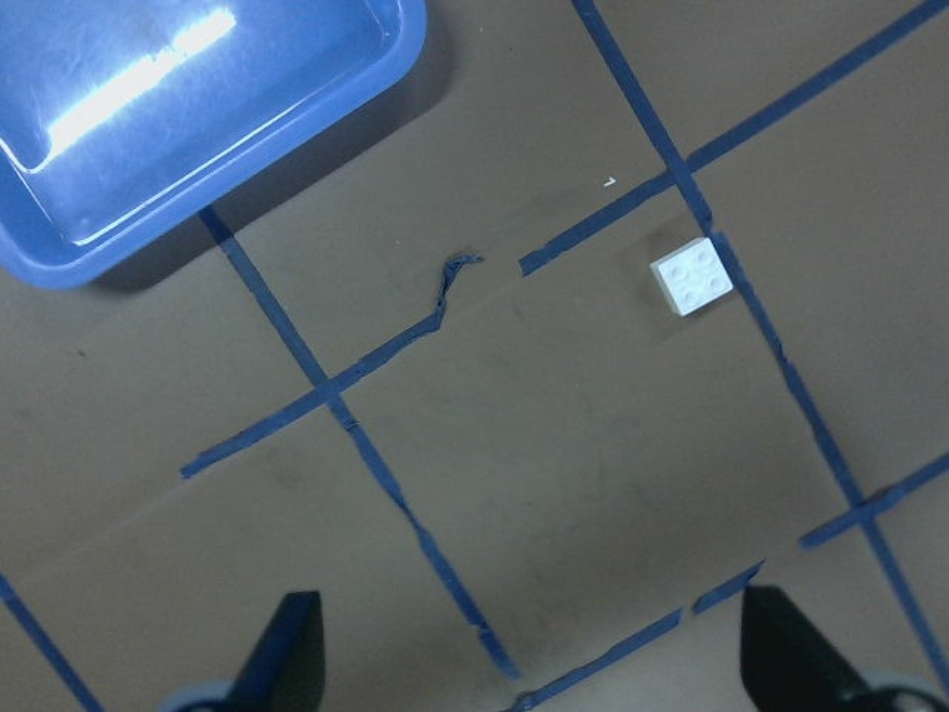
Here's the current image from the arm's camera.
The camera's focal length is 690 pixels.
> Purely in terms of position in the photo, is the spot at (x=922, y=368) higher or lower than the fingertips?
higher
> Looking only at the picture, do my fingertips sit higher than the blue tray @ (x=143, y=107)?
no
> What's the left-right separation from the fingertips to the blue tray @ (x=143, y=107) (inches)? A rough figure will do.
8 in to the left
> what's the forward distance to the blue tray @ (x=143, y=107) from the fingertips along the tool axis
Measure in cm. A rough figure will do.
24 cm
